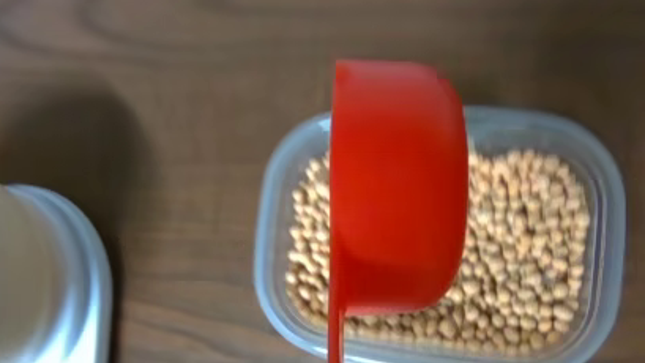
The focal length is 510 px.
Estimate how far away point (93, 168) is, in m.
0.368
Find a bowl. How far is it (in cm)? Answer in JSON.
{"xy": [502, 128], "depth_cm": 22.5}
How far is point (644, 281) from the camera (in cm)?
26.5
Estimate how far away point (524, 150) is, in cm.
22.9
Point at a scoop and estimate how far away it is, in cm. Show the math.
Location: (396, 144)
Edges: (330, 250), (461, 251)
Apparent span = sqrt((461 - 330)^2 + (251 - 250)^2) = 131 px
True span ≈ 2.6 cm
Distance from the camera = focal length * true span / apparent span = 510 * 2.6 / 131 = 10.1 cm
